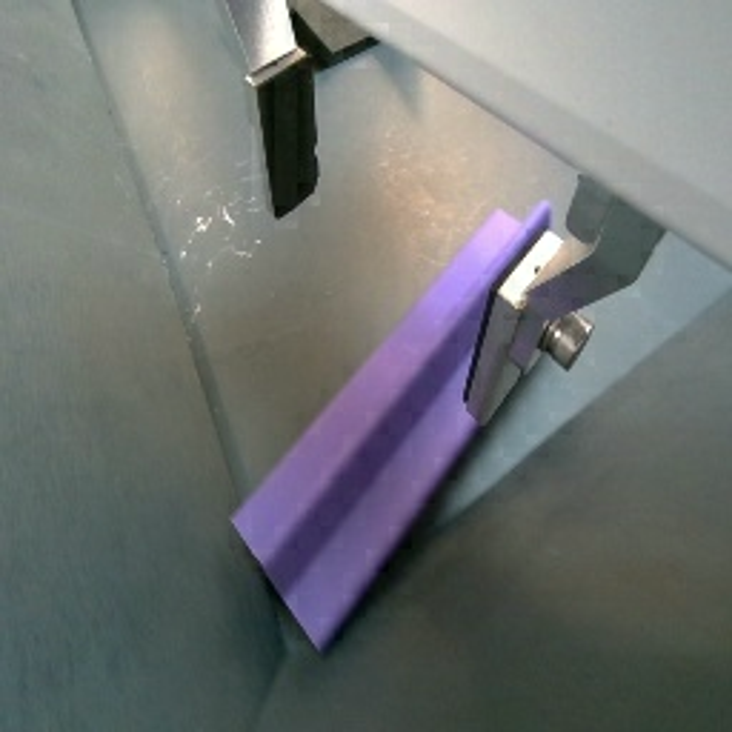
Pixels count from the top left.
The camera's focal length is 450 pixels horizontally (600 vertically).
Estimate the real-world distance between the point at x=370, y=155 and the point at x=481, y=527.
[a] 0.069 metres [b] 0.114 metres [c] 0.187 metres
[c] 0.187 metres
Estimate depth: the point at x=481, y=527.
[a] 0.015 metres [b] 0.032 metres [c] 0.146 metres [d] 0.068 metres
[c] 0.146 metres
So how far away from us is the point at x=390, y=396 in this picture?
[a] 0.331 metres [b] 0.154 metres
[b] 0.154 metres
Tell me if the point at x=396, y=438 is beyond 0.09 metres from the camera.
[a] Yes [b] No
[a] Yes
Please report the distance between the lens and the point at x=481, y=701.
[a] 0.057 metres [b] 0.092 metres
[b] 0.092 metres
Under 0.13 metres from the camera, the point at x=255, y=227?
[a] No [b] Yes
[a] No
